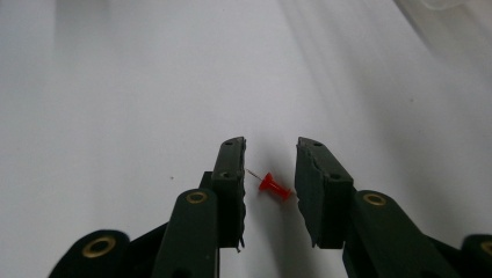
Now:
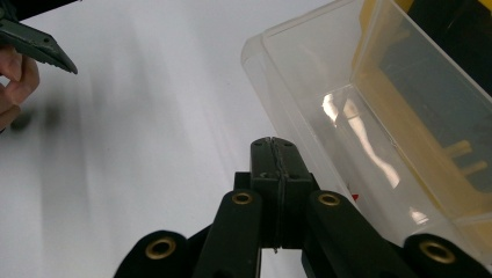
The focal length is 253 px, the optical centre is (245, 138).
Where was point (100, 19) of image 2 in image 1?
out of view
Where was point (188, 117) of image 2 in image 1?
out of view
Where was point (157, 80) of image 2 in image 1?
out of view
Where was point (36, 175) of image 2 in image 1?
out of view
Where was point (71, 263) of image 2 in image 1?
[82, 49]
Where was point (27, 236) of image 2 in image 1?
[35, 26]
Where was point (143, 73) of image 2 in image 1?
out of view
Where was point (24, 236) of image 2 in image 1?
[32, 26]
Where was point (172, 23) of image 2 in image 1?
out of view
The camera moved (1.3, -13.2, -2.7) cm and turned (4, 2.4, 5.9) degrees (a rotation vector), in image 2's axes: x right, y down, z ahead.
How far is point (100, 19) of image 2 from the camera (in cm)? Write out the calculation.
Same point in image 1: out of view, so can't triangulate
Depth ≈ 30.3 cm
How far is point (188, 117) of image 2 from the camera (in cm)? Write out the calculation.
Same point in image 1: out of view, so can't triangulate
Depth ≈ 23.1 cm
